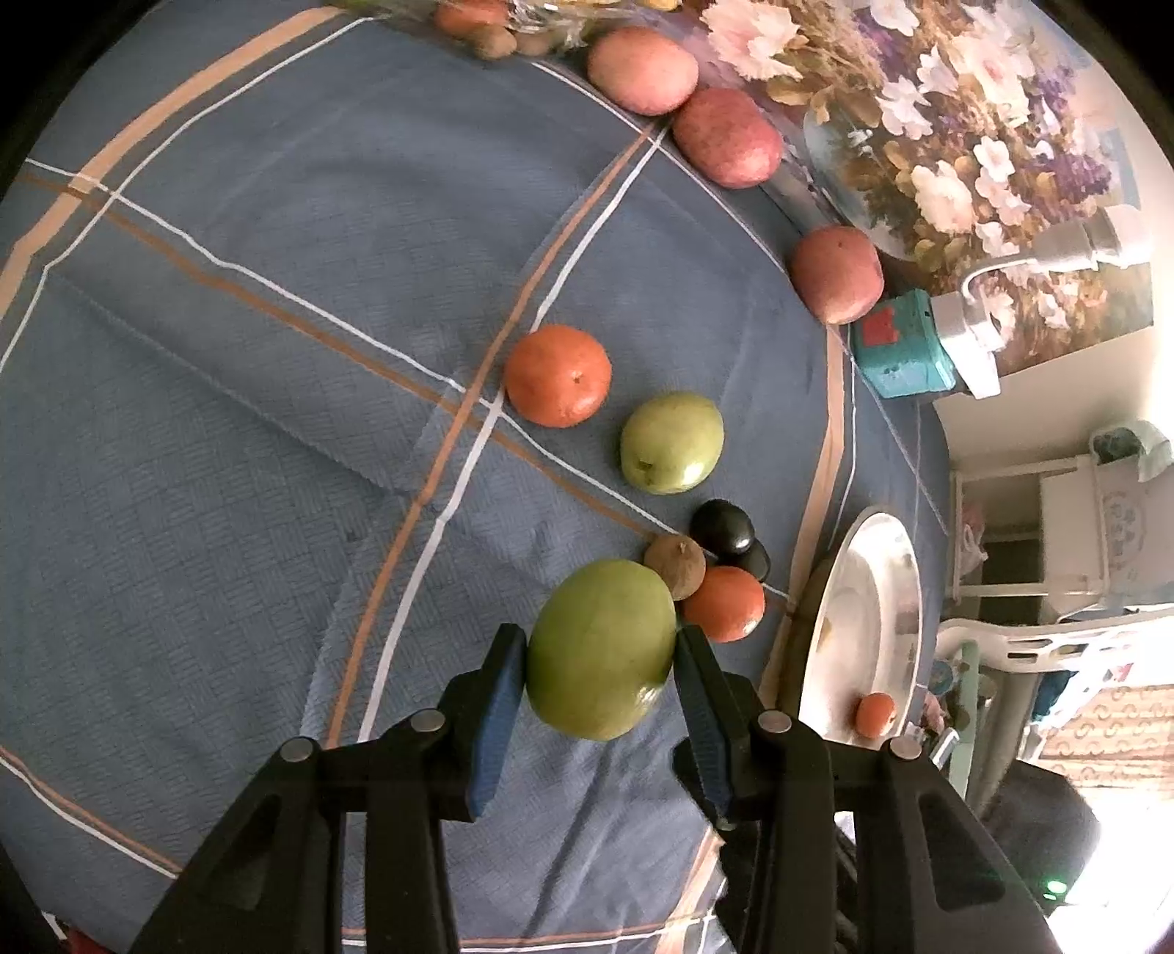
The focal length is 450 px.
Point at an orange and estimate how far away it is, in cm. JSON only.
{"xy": [557, 376], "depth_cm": 14.0}
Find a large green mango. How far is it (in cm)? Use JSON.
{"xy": [602, 649], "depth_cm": 10.0}
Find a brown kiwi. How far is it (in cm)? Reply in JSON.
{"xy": [676, 565], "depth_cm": 17.4}
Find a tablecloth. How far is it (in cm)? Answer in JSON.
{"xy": [257, 366], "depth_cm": 10.7}
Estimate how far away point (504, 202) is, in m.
0.157
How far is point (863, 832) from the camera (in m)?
0.052
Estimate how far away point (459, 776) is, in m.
0.064
